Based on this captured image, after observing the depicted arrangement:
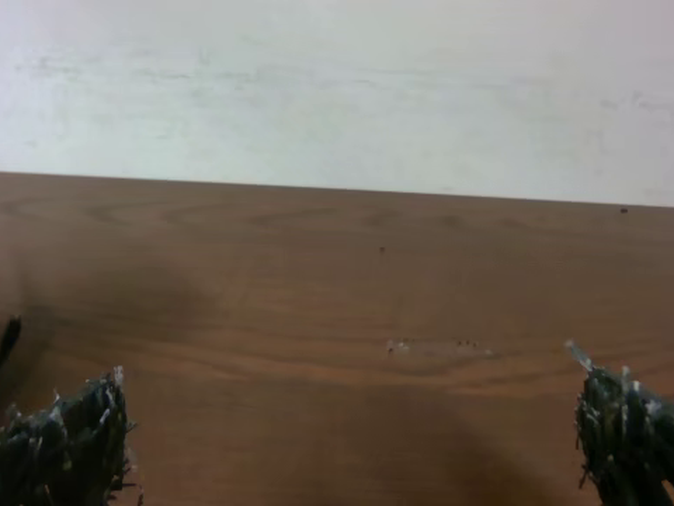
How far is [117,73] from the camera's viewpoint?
558 millimetres

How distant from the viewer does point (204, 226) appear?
512 mm

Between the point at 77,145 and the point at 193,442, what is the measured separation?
1.615ft

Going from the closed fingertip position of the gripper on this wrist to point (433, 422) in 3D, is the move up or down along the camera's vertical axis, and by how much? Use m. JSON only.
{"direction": "down", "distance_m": 0.075}

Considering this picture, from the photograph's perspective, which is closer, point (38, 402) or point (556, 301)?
point (38, 402)

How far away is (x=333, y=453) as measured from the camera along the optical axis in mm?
273

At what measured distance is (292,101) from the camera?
560 millimetres

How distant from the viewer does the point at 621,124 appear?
0.549m

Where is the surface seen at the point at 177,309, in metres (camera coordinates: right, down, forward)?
(-0.134, 0.048, 0.384)

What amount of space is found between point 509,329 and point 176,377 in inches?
10.35

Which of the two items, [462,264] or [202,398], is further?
[462,264]

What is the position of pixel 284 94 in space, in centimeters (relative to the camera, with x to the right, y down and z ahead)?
(-6.4, -19.4, 55.7)

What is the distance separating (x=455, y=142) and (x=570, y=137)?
0.142m

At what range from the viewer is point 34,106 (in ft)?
1.921

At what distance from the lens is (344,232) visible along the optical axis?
1.684 feet

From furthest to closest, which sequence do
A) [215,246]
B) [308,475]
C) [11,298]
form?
1. [215,246]
2. [11,298]
3. [308,475]

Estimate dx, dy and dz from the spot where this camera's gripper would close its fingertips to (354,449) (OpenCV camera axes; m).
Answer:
(0.010, 0.084, 0.181)

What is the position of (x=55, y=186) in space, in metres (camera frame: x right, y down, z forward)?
(-0.365, -0.087, 0.592)

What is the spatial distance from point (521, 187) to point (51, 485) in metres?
0.610

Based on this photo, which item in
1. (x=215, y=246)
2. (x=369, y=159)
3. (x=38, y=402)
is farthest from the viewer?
(x=369, y=159)

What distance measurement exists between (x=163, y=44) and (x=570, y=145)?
0.512 m

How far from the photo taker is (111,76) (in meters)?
0.560

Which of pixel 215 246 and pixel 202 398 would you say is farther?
pixel 215 246

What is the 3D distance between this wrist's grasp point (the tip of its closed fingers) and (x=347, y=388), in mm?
230

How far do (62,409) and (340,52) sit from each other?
1.712ft

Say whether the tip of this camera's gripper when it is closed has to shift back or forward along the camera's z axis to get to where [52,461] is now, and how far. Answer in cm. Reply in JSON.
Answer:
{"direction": "back", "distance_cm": 1.9}

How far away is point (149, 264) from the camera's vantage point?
1.453 feet
